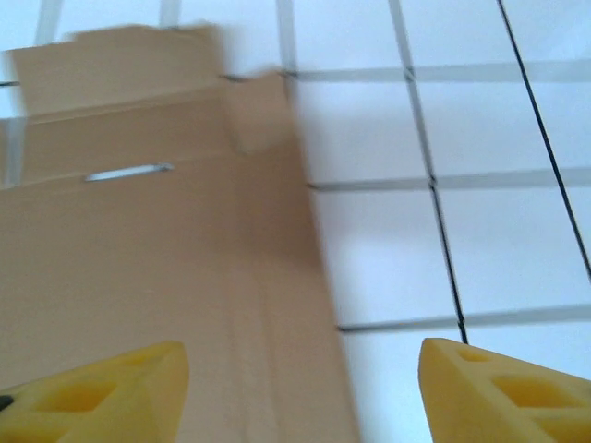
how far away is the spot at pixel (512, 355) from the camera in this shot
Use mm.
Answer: 232 mm
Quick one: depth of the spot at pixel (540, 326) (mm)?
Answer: 239 mm
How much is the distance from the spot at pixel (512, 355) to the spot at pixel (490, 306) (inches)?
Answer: 1.3 in
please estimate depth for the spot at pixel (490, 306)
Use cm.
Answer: 24.2 cm
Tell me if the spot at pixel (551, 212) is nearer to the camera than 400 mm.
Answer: yep
